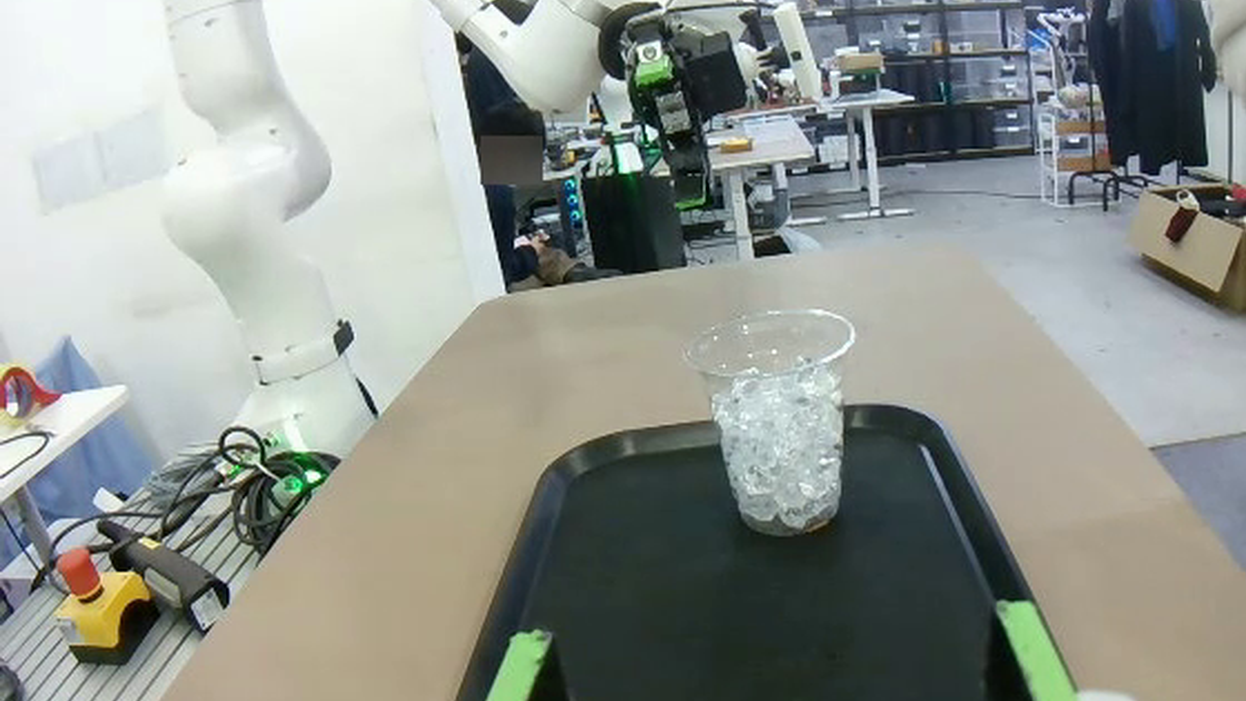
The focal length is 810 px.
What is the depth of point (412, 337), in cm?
194.7
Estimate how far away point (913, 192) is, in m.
5.171
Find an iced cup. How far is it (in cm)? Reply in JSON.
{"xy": [775, 421], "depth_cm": 38.5}
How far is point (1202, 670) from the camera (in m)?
0.273
